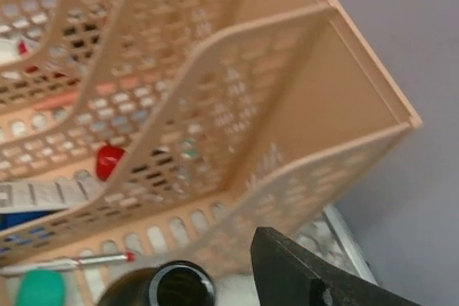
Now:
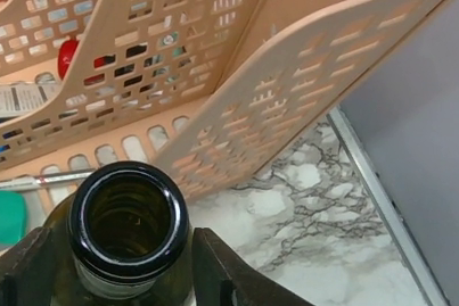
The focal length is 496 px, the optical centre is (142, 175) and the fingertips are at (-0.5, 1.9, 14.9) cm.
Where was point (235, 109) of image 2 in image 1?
[245, 217]
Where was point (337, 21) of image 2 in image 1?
[317, 162]
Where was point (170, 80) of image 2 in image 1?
[189, 182]
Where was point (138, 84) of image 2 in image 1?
[163, 185]
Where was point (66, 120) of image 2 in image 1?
[103, 212]
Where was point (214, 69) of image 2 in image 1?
[225, 174]
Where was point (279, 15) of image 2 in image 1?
[277, 138]
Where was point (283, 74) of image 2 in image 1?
[280, 193]
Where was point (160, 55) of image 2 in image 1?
[182, 163]
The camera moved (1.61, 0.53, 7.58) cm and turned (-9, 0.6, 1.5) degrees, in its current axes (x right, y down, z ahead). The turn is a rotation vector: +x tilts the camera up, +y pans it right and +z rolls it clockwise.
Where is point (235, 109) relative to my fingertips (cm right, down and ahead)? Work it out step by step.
Match in image 1: (245, 217)
Lens distortion: small
Corrected for the turn = (245, 217) rotated by (9, -0.6, -1.5) degrees = (240, 136)
Parallax in y = 136 - 109 = 27 px
Pixels from centre = 136 - 175 = -39 px
Depth = (focal length * move down - pixels from centre * move ahead) / parallax = (496 * 0.53 - (-39) * 7.58) / 27 = (262.88 - (-295.62)) / 27 = 558.5 / 27 = 20.7 cm
Right of the camera = (x - centre x) * depth / focal length = (235 - 142) * 20.7 / 496 = 3.9 cm
Down from the camera = (y - centre y) * depth / focal length = (109 - 175) * 20.7 / 496 = -2.8 cm
From the fingertips = (right, down, depth) - fingertips = (3.9, -2.8, 20.7) - (-0.5, 1.9, 14.9) = (4.4, -4.7, 5.8) cm
Between the fingers? no
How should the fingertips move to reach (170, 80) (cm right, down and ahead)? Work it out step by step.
Match in image 1: (189, 182)
Lens distortion: small
Corrected for the turn = (189, 182) rotated by (9, -0.6, -1.5) degrees = (183, 102)
Parallax in y = 102 - 80 = 22 px
Pixels from centre = 102 - 175 = -73 px
Depth = (focal length * move down - pixels from centre * move ahead) / parallax = (496 * 0.53 - (-73) * 7.58) / 22 = (262.88 - (-553.34)) / 22 = 816.22 / 22 = 37.1 cm
Right of the camera = (x - centre x) * depth / focal length = (170 - 142) * 37.1 / 496 = 2.1 cm
Down from the camera = (y - centre y) * depth / focal length = (80 - 175) * 37.1 / 496 = -7.1 cm
From the fingertips = (right, down, depth) - fingertips = (2.1, -7.1, 37.1) - (-0.5, 1.9, 14.9) = (2.6, -9.0, 22.2) cm
Between the fingers? no
